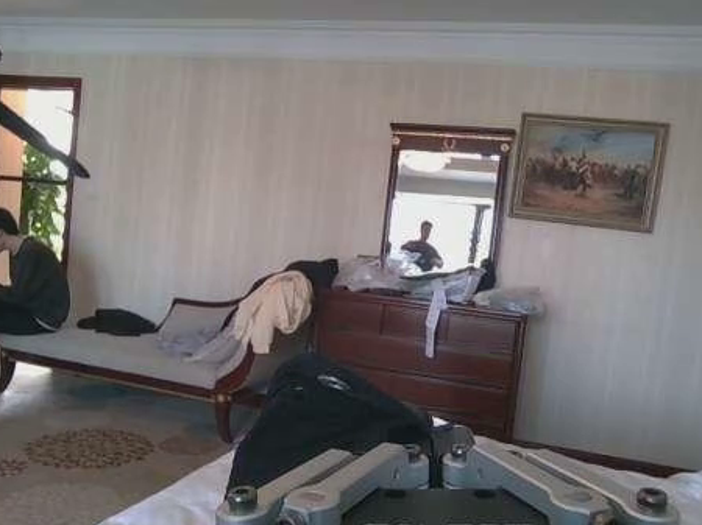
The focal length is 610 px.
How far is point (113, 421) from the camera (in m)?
3.437
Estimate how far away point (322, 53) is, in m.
3.928
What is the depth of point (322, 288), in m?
3.435
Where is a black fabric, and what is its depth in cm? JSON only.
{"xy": [106, 321], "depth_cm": 413.7}
